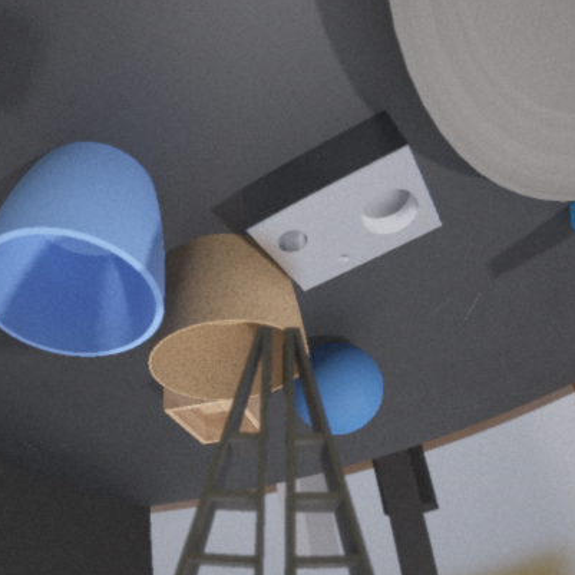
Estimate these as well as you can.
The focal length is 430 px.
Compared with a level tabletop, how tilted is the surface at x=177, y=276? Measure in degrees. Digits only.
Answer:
85
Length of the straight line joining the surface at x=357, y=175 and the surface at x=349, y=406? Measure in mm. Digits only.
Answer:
162
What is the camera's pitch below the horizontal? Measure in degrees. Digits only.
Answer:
39
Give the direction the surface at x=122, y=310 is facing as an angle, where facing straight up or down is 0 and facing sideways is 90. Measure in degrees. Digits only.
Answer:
87
